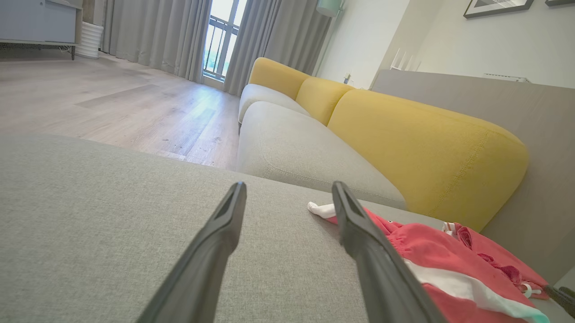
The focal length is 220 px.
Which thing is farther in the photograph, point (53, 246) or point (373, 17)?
point (373, 17)

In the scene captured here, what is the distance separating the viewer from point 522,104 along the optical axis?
79.2 cm

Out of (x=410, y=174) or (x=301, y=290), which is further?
(x=410, y=174)

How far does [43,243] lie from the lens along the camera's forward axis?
171mm

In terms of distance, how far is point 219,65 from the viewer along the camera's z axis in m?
3.409

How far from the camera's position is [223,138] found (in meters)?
1.591

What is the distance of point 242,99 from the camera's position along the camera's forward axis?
2.013 metres

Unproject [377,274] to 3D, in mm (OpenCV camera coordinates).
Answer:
(26, 31, 64)

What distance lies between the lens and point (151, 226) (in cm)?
22.4

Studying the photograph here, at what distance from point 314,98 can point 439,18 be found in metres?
1.137

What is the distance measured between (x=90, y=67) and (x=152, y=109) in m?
1.149

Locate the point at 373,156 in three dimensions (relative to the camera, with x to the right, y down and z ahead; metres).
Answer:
(0.422, -0.070, 1.078)

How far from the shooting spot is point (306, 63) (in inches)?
134.91

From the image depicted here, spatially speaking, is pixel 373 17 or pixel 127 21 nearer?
pixel 373 17

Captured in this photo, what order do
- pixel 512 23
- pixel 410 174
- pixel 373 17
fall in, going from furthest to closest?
pixel 373 17
pixel 512 23
pixel 410 174

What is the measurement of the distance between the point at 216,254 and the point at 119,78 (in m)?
2.707

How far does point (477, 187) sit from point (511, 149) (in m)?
0.157

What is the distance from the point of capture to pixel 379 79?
1737mm

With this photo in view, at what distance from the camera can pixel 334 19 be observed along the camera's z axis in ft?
10.312

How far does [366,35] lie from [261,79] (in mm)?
1221

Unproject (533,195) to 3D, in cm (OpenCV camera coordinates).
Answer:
(83.9, 8.4, 70.4)

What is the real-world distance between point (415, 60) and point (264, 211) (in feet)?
6.685

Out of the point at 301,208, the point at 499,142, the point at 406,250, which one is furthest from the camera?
the point at 499,142
